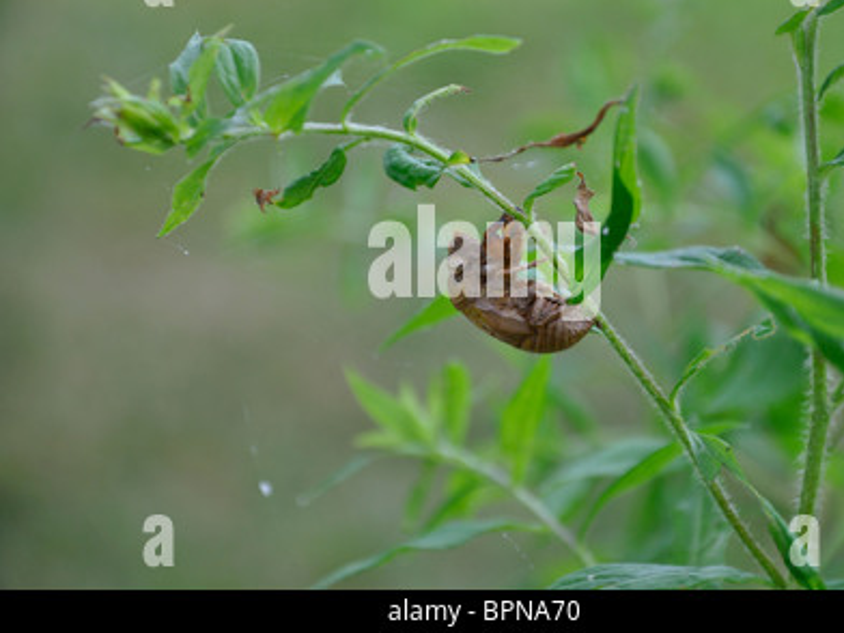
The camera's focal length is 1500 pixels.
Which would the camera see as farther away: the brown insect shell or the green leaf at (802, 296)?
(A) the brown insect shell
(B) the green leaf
(A) the brown insect shell
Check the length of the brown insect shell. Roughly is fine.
1 in
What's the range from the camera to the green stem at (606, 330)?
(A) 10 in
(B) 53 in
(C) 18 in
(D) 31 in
(A) 10 in
